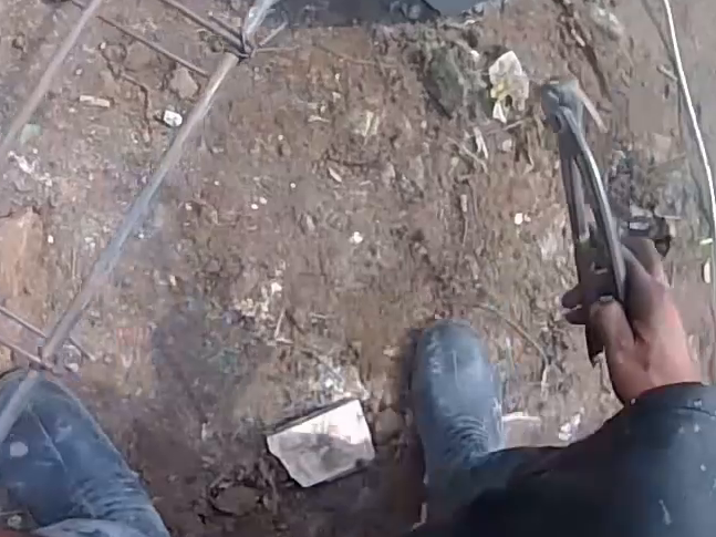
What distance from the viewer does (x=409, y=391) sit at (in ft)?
2.417

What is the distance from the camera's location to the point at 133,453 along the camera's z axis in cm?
59.4

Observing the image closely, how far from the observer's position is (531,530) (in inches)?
13.33

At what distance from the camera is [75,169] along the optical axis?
0.551 meters

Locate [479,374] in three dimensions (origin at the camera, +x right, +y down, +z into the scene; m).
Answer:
(0.133, 0.113, 0.718)

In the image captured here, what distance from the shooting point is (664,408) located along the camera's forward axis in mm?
303

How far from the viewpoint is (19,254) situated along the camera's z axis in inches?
19.99

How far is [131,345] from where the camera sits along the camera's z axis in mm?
593

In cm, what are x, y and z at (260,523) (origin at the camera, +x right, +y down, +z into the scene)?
(-8.4, 25.9, 65.6)

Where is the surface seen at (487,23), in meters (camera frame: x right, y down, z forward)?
(0.161, -0.269, 0.742)

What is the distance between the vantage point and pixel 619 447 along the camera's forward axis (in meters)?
0.321

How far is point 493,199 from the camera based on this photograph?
740mm
